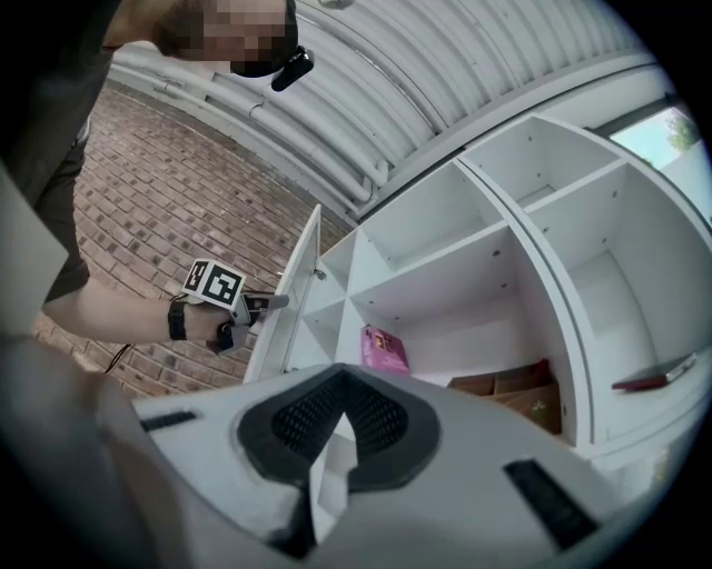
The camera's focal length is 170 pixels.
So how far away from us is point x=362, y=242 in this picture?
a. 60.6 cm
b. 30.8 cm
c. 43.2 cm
a
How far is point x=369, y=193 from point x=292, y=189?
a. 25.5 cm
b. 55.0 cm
b
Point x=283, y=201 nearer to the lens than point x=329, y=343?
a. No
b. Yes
a
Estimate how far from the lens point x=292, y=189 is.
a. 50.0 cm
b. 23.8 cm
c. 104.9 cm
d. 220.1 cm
c
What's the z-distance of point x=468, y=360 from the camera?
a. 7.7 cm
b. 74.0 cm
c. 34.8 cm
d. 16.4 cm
c
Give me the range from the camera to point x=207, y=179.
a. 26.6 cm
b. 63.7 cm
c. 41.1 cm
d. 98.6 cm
b
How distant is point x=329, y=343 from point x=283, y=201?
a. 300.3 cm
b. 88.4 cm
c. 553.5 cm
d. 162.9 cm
b
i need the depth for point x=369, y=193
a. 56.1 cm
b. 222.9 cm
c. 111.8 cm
c
